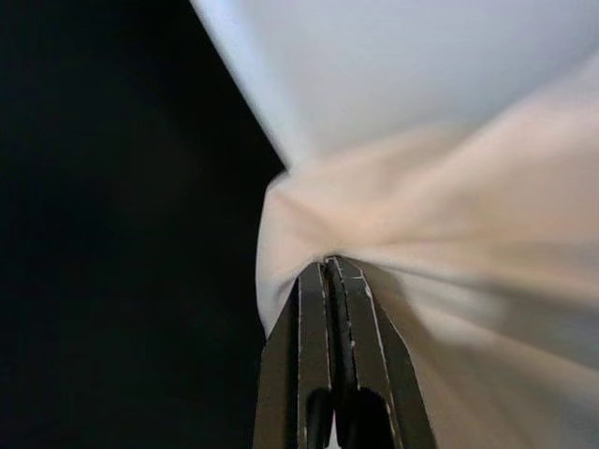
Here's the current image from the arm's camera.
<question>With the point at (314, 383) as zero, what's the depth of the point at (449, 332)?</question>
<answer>1.2 inches.</answer>
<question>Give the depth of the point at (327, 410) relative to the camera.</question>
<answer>2.6 inches.</answer>
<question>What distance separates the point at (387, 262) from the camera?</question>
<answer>4.3 inches.</answer>
